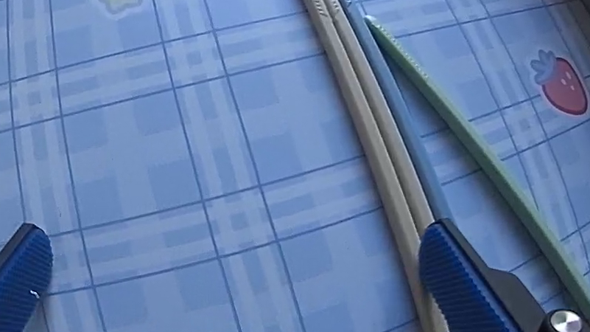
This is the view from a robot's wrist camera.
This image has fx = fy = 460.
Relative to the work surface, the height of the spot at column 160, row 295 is 0 mm.
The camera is 124 mm above the work surface.
